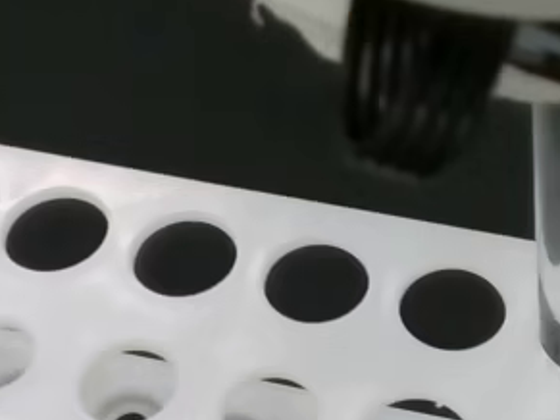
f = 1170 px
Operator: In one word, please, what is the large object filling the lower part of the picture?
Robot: Rack
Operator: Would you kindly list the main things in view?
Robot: White rack with holes, upright rod, dark ridged gripper part, dark background
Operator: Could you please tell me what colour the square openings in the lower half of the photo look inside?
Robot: They're round, not square; the upper ones look black.
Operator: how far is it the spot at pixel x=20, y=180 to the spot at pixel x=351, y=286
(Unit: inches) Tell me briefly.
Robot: roughly 4.6 in
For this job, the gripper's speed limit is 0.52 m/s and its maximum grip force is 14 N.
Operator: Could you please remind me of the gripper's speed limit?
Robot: 0.52 m/s
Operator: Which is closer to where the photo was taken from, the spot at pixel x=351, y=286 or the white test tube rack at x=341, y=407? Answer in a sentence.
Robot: That's the white test tube rack at x=341, y=407.
